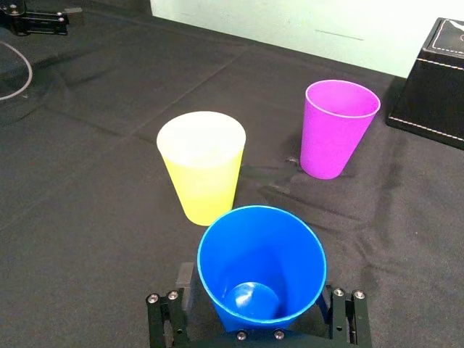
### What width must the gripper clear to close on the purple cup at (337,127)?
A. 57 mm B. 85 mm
A

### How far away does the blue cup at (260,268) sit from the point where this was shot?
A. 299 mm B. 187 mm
B

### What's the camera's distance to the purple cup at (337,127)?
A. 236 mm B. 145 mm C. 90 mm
A

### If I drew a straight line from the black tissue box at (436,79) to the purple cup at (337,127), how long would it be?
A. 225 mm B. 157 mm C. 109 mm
B

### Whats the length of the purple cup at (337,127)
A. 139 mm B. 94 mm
B

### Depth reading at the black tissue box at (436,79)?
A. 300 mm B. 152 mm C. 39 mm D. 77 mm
A

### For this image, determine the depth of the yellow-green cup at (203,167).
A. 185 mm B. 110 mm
A

